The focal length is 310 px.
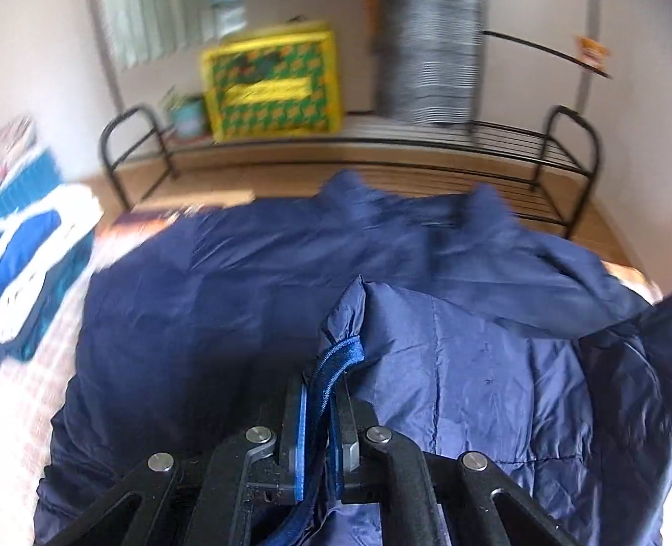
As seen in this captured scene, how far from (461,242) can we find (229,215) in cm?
23.6

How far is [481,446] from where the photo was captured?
0.532 feet

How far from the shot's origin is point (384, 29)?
0.51 m

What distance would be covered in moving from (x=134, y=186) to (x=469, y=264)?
1.28 meters

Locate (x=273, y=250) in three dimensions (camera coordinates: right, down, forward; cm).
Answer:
(-5.5, -2.0, 27.3)

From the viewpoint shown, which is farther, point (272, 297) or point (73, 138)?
point (73, 138)

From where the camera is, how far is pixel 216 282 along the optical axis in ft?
0.83

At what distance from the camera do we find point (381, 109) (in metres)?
0.60

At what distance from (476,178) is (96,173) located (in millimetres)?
1884

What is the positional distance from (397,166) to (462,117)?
36.5 centimetres

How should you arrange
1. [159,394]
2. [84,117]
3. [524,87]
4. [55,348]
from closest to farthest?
[159,394] → [55,348] → [524,87] → [84,117]

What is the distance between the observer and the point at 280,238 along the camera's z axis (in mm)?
283

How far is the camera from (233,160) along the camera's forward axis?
1.10 meters

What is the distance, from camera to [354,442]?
70 millimetres

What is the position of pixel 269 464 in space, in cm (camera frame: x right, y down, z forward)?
(-1.5, 4.7, 6.5)

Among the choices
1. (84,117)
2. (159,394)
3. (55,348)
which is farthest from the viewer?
(84,117)

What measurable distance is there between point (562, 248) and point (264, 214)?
321 millimetres

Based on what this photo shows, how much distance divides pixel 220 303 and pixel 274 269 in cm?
5.2

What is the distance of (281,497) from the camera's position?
59 mm

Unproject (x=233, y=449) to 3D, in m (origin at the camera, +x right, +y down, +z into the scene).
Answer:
(-0.024, 0.042, 0.064)

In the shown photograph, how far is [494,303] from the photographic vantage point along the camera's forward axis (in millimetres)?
235

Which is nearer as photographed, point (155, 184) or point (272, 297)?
point (272, 297)
